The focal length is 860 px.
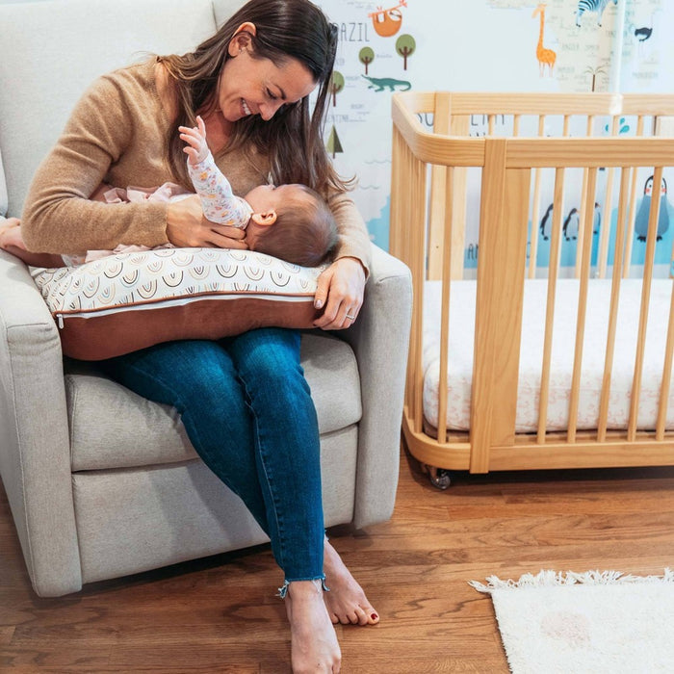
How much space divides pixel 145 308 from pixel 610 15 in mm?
1826

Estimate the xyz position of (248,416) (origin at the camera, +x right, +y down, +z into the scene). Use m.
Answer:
(-0.14, 0.13, 1.41)

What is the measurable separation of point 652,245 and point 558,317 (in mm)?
380

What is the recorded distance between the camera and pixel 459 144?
65.7 inches

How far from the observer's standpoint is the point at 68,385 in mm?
1462

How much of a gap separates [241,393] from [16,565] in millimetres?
655

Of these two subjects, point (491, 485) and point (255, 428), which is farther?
point (491, 485)

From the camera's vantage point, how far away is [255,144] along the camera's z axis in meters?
1.67

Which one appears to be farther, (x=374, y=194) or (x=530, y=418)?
(x=374, y=194)

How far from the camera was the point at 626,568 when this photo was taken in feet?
5.51

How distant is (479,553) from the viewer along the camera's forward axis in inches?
68.2

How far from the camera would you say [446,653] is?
4.79ft

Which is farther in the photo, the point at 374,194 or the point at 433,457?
the point at 374,194

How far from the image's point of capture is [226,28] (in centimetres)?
153

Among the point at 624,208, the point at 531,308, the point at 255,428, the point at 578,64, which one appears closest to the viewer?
the point at 255,428

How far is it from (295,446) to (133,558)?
419 mm

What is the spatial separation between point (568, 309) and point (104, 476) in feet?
4.06

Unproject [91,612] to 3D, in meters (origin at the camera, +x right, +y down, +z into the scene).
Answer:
(-0.44, 0.50, 1.57)

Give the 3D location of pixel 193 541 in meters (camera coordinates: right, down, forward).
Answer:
(-0.26, 0.38, 1.59)

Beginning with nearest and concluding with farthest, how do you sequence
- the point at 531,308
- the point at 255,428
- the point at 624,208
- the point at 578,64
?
the point at 255,428 → the point at 624,208 → the point at 531,308 → the point at 578,64

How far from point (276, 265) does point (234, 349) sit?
163mm

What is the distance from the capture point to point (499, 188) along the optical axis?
5.65ft

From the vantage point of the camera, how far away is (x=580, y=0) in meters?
2.52
